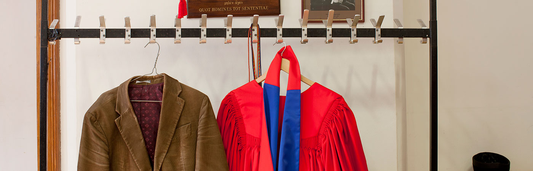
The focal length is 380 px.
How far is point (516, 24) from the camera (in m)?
1.81
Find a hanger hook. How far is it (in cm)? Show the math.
Position in the image: (156, 57)
Opposite edges: (155, 41), (155, 73)
Apparent size = 73 - 41 = 32 px
Physical size ≈ 13.7 cm
Depth = focal length * physical size / apparent size = 380 * 13.7 / 32 = 162.7 cm
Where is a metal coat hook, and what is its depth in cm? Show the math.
Position in the image: (304, 26)
Opposite edges: (303, 42), (305, 9)
Apparent size = sqrt((305 - 303)^2 + (42 - 9)^2) = 33 px
Physical size ≈ 12.3 cm
Depth = focal length * physical size / apparent size = 380 * 12.3 / 33 = 141.6 cm
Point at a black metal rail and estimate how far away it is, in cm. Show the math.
Position in the image: (240, 33)
Opposite edges: (48, 30), (429, 33)
Apparent size = sqrt((429 - 48)^2 + (33 - 30)^2) = 381 px
Physical size ≈ 141.3 cm
Depth = focal length * physical size / apparent size = 380 * 141.3 / 381 = 140.9 cm
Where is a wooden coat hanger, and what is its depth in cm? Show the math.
Position in the image: (286, 70)
Opposite edges: (255, 79), (314, 82)
Apparent size = sqrt((314 - 255)^2 + (82 - 79)^2) = 59 px
Physical size ≈ 22.2 cm
Depth = focal length * physical size / apparent size = 380 * 22.2 / 59 = 143.0 cm
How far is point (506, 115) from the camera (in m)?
1.83
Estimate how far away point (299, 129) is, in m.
1.37
